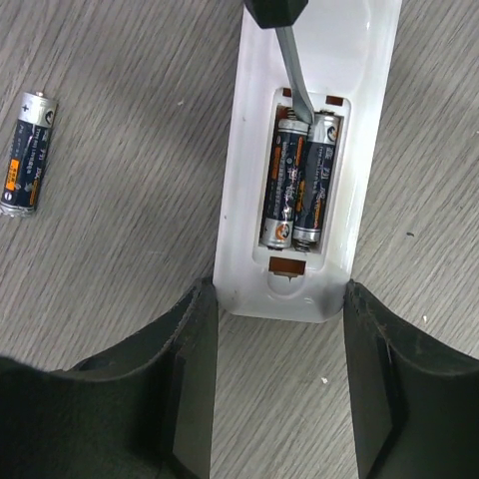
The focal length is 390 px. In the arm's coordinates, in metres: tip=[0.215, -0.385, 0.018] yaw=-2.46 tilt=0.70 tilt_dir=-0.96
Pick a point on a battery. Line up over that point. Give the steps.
Battery: pixel (30, 144)
Going straight down, the gripper lands at: (283, 289)
Error right in the image: about -0.084 m
Error up in the image: about 0.053 m
Image right, in the arm's axes = (cos(yaw), sin(yaw)) = (cos(-2.46), sin(-2.46)) = (-0.777, -0.630)
Image up, in the arm's axes = (-sin(yaw), cos(yaw)) = (0.630, -0.777)
Move = error right * image right + error up * image up = -0.084 * (-0.777, -0.630) + 0.053 * (0.630, -0.777) = (0.099, 0.012) m
New position = tip + move = (0.215, -0.385) + (0.099, 0.012) = (0.314, -0.373) m
Distance to move = sqrt(0.099^2 + 0.012^2) = 0.100 m
Lined up before the move (within 0.02 m)? 0.100 >= 0.02, so no
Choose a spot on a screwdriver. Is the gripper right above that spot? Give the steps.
Screwdriver: pixel (272, 14)
Going straight down, the gripper lands at: (283, 289)
Error right in the image: about -0.005 m
Error up in the image: about 0.076 m
Image right, in the arm's axes = (cos(yaw), sin(yaw)) = (cos(-2.46), sin(-2.46)) = (-0.777, -0.630)
Image up, in the arm's axes = (-sin(yaw), cos(yaw)) = (0.630, -0.777)
Move = error right * image right + error up * image up = -0.005 * (-0.777, -0.630) + 0.076 * (0.630, -0.777) = (0.052, -0.056) m
New position = tip + move = (0.215, -0.385) + (0.052, -0.056) = (0.267, -0.441) m
Distance to move = sqrt(0.052^2 + (-0.056)^2) = 0.076 m
Lined up (within 0.02 m)? 0.076 >= 0.02, so no
